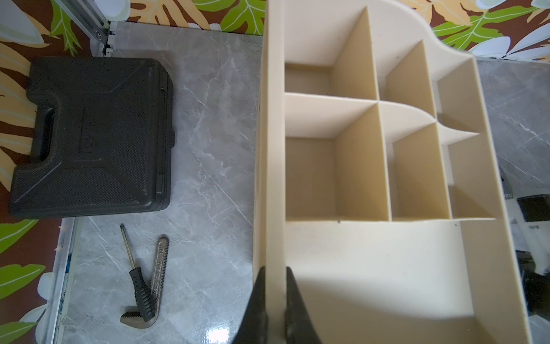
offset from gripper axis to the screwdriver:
left: 19.4 cm, then down: 20.4 cm
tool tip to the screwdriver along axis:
11.5 cm
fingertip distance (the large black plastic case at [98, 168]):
31.2 cm
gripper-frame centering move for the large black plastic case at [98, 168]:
left: 24.9 cm, then down: 3.4 cm
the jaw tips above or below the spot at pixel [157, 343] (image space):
above
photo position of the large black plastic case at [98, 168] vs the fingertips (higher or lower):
higher
